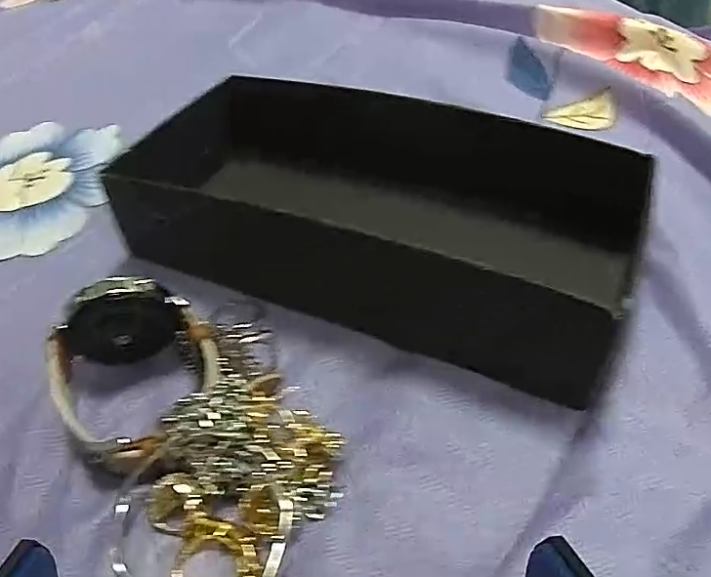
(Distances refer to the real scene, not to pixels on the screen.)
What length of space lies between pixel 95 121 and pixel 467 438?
300mm

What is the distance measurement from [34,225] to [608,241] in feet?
0.874

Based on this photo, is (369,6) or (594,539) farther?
(369,6)

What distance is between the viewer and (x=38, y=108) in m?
0.365

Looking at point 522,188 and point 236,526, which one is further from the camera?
point 522,188

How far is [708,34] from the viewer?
0.438 m

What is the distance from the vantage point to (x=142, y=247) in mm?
238

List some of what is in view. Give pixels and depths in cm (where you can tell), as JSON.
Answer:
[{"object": "watch", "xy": [121, 332], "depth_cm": 19.2}, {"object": "open black box", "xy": [390, 239]}]

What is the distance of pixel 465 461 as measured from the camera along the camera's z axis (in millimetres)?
167

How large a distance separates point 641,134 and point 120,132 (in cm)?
29.5

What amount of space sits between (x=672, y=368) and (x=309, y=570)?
134mm

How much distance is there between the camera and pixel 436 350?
0.636 feet

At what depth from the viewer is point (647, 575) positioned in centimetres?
13.2

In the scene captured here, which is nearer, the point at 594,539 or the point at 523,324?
the point at 594,539

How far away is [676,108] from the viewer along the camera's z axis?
281 mm

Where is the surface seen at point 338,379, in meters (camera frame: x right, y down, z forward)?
(-0.005, 0.029, 0.194)

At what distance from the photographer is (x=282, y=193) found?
271mm

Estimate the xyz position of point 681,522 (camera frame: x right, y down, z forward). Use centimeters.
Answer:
(9.4, 6.2, 14.3)
